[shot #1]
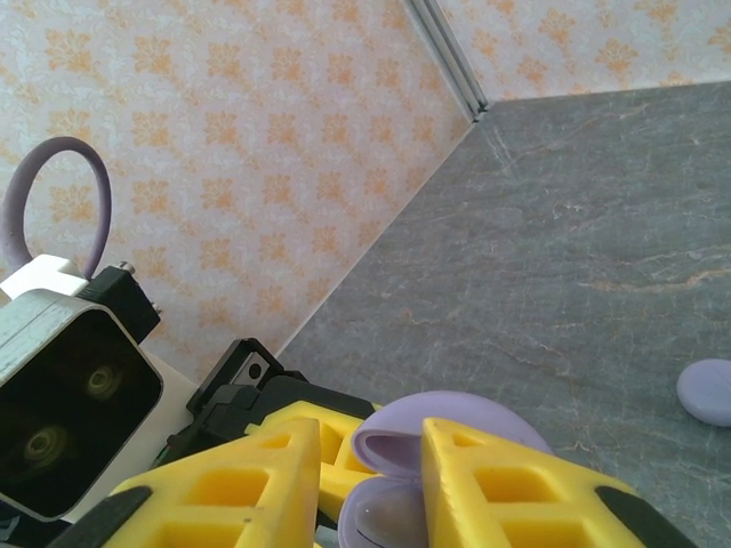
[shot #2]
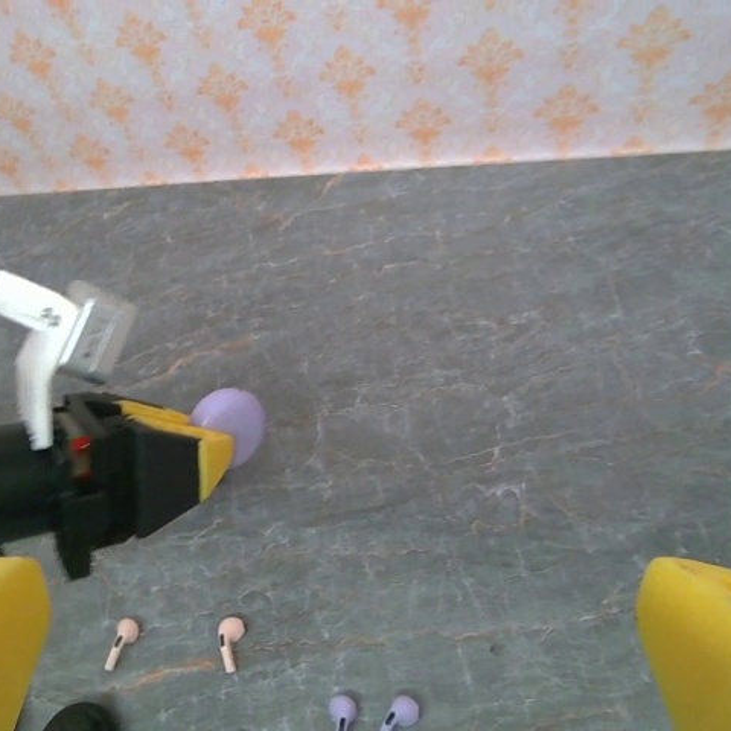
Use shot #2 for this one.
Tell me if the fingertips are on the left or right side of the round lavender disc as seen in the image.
right

